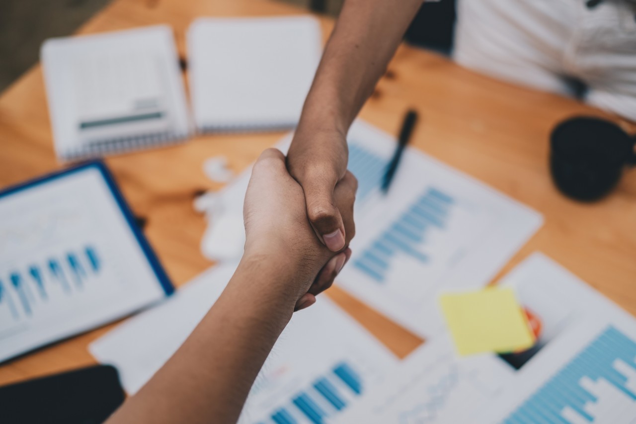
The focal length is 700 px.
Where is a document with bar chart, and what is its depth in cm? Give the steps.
Pixel: (290, 368)
Edge pixels: (97, 340), (390, 376)
Size in pixels = √((390 - 97)² + (376 - 340)²) = 295 px
Actual size ≈ 27.6 cm
Distance from the camera = focal length · actual size / size in pixels = 700 · 27.6 / 295 = 65.5 cm
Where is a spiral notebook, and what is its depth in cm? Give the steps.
Pixel: (114, 92)
Edge pixels: (47, 98), (183, 85)
Size in pixels = √((183 - 47)² + (98 - 85)²) = 137 px
Actual size ≈ 15.7 cm
Distance from the camera = focal length · actual size / size in pixels = 700 · 15.7 / 137 = 80.2 cm
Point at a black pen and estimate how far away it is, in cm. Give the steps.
Pixel: (400, 147)
Edge pixels: (383, 192), (414, 110)
Size in pixels = √((414 - 383)² + (192 - 110)²) = 88 px
Actual size ≈ 9.7 cm
Distance from the camera = focal length · actual size / size in pixels = 700 · 9.7 / 88 = 77.2 cm
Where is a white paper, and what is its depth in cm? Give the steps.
Pixel: (440, 247)
Edge pixels: (219, 202), (522, 245)
Size in pixels = √((522 - 219)² + (245 - 202)²) = 306 px
Actual size ≈ 31.4 cm
Distance from the camera = focal length · actual size / size in pixels = 700 · 31.4 / 306 = 71.8 cm
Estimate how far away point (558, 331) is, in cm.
64.7
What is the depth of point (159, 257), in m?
0.723
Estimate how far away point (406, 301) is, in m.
0.683
